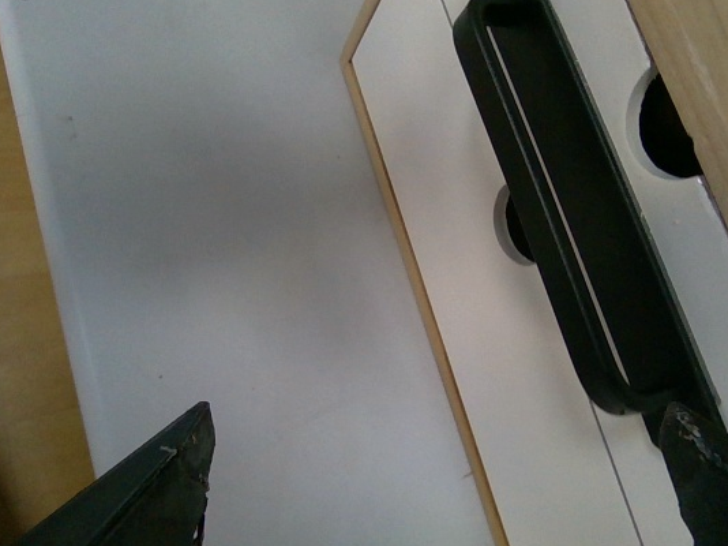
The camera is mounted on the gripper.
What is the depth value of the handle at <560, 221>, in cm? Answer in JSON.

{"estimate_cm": 18.2}

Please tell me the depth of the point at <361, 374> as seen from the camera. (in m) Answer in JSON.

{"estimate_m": 0.317}

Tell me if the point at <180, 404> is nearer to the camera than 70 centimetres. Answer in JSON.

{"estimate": true}

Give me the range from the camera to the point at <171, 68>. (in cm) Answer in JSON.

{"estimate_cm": 34.1}

